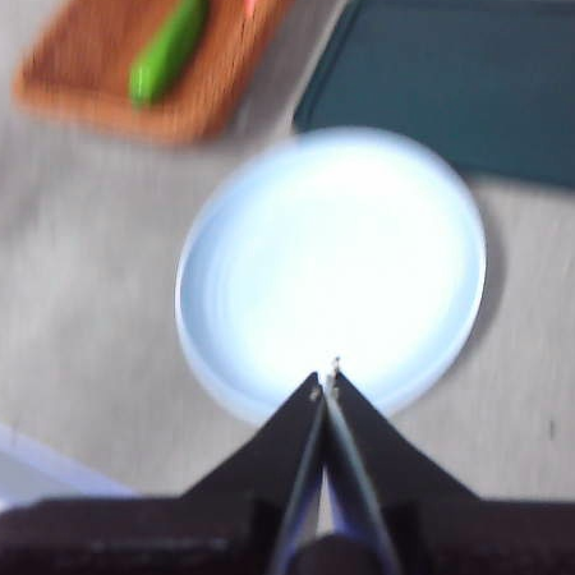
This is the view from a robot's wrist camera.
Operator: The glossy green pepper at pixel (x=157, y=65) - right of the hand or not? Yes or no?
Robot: no
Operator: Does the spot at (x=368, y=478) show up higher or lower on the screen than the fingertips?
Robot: lower
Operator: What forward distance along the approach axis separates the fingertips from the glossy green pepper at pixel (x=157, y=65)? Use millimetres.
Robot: 382
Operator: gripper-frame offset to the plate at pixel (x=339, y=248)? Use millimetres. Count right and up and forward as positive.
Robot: [9, -52, 265]
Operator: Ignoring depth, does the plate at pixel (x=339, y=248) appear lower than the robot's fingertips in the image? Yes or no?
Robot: no
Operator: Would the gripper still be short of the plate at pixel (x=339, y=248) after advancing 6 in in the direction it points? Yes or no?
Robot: yes
